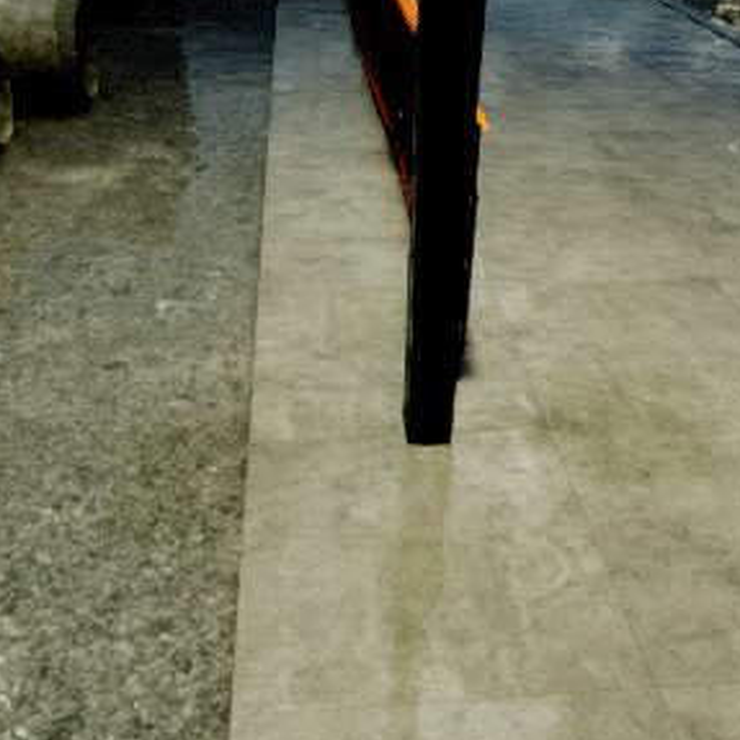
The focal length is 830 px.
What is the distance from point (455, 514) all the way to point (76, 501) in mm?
1504

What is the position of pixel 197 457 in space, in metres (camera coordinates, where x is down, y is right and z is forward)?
(0.38, -0.73, 3.50)

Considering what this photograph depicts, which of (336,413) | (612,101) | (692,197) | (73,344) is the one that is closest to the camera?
(336,413)

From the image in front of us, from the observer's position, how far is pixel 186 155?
653cm

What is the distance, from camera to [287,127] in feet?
21.9

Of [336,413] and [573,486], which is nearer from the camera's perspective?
[573,486]

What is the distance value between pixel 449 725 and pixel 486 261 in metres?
2.95

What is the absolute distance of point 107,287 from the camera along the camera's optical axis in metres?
4.75

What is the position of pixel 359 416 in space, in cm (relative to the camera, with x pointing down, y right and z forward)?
(20, -4, 351)

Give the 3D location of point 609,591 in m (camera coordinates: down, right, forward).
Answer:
(0.74, 0.80, 2.71)

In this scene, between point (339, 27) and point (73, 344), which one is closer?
point (73, 344)

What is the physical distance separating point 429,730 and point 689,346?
2.46m

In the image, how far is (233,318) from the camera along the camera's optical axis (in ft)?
14.7

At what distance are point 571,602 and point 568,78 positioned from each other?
6440 mm

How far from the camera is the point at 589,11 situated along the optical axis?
10.5 meters

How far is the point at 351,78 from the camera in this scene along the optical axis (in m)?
7.86

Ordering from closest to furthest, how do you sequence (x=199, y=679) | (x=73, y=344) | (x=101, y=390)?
1. (x=199, y=679)
2. (x=101, y=390)
3. (x=73, y=344)

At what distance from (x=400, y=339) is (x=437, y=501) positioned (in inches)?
45.4

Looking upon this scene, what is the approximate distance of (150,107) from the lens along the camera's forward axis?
757 cm

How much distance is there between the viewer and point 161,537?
311 cm

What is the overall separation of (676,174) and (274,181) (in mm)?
2835

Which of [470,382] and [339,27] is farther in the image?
[339,27]

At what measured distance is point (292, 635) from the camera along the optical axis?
8.40 ft
